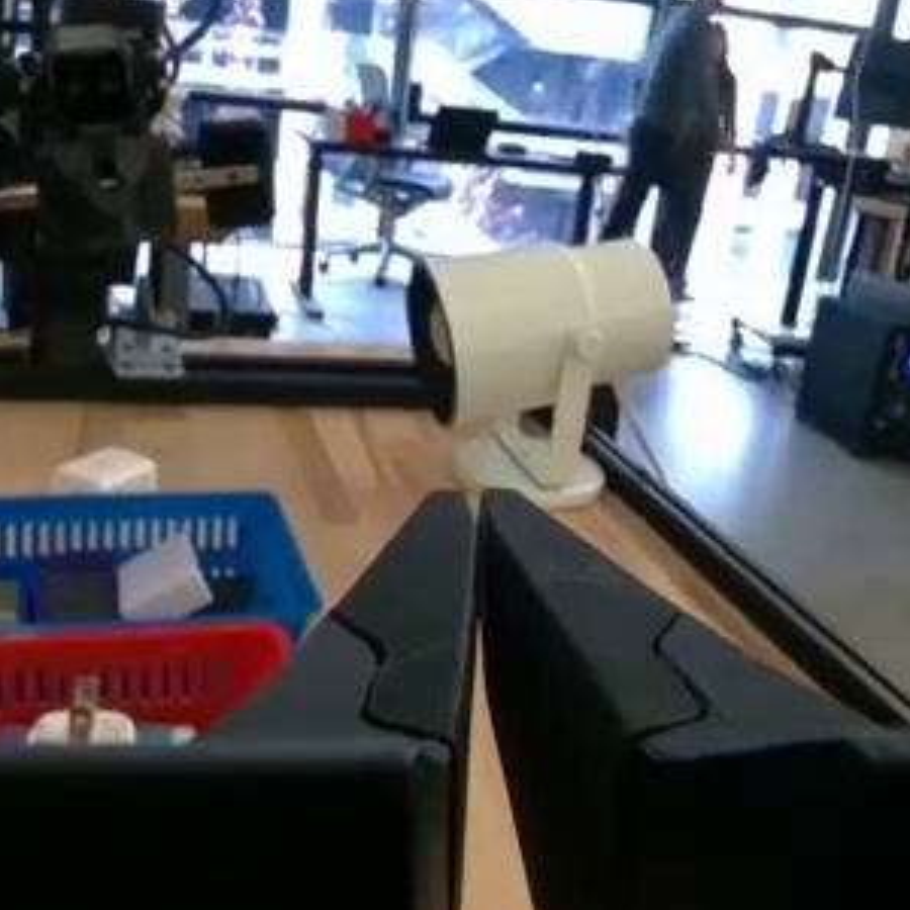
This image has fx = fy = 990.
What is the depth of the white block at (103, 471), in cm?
53.5
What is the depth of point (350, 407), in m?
0.779
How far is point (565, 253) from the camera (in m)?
0.628
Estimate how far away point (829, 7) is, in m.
4.592
